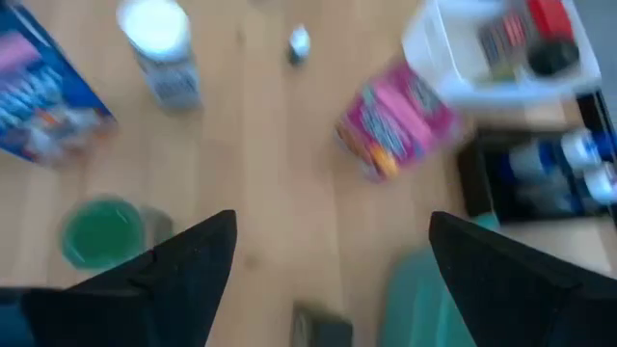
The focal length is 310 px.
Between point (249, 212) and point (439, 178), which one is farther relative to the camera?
point (439, 178)

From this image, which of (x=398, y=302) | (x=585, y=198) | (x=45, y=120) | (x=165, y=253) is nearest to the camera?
(x=165, y=253)

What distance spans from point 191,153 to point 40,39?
14.7 centimetres

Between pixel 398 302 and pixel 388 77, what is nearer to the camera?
pixel 388 77

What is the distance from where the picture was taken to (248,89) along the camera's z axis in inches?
13.52

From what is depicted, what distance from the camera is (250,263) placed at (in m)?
0.298

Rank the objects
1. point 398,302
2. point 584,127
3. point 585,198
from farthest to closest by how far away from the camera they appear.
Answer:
1. point 584,127
2. point 585,198
3. point 398,302

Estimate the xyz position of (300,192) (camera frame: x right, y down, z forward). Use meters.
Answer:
(-0.007, 0.020, 0.326)

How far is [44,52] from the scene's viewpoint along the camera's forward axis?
18.9cm

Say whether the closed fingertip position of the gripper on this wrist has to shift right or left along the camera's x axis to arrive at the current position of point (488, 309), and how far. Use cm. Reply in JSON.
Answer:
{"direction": "right", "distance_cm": 3.5}

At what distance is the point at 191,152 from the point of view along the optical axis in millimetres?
312

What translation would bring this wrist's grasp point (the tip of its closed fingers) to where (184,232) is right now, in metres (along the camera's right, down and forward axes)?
(-0.044, -0.002, -0.024)

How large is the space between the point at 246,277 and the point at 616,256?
456 millimetres

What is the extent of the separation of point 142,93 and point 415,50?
31.3 centimetres

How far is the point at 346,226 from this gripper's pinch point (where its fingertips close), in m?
0.224

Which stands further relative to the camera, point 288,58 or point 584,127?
point 584,127

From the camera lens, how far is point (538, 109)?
1.407 ft

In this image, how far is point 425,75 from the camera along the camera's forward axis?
1.183ft

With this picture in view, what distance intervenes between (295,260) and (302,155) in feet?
0.358

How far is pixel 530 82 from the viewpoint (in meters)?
0.328

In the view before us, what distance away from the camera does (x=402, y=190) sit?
352 mm

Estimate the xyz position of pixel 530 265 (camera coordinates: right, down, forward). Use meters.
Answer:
(0.049, 0.020, 0.067)

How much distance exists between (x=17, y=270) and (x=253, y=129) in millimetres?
234

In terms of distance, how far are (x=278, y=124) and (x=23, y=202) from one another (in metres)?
0.240

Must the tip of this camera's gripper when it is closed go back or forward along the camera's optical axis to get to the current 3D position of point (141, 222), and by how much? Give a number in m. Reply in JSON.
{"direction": "forward", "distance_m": 0.081}

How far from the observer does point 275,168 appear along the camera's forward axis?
0.327 metres

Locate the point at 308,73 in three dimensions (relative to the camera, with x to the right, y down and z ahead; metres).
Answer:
(0.003, -0.115, 0.365)
